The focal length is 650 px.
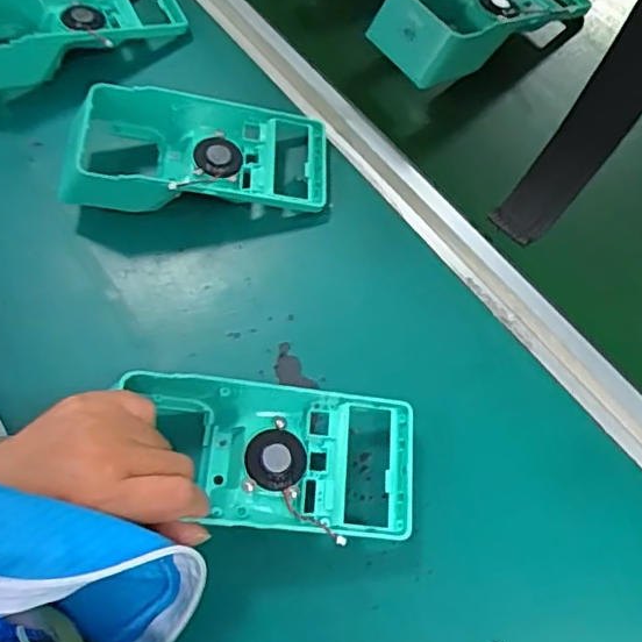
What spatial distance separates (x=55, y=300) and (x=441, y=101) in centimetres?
33.5

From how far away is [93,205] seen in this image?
46.3 cm

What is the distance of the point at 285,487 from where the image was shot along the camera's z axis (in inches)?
14.42

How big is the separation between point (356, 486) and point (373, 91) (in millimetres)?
335

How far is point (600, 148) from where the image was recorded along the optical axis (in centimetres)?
26.6

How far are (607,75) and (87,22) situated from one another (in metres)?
0.446

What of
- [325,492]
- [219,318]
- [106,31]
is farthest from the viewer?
[106,31]

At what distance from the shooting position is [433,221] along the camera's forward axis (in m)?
0.473

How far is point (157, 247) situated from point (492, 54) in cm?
30.6

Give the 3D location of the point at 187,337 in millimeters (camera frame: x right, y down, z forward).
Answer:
(-88, 11, 429)

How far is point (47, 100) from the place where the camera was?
0.533 meters

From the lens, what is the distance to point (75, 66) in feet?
1.782

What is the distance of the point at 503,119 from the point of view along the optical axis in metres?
0.525

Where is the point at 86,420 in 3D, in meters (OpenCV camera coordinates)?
(-0.119, 0.050, 0.328)

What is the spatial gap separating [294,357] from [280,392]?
0.051m

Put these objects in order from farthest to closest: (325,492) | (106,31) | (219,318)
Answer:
(106,31) → (219,318) → (325,492)

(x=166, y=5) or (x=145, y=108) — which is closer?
(x=145, y=108)

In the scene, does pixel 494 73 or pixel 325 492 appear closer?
pixel 325 492

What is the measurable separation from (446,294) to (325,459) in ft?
0.471

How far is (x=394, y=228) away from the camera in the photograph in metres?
0.463

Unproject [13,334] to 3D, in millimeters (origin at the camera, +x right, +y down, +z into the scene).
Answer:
(-213, 9, 449)

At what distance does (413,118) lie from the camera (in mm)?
526

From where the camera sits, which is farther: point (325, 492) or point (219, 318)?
point (219, 318)
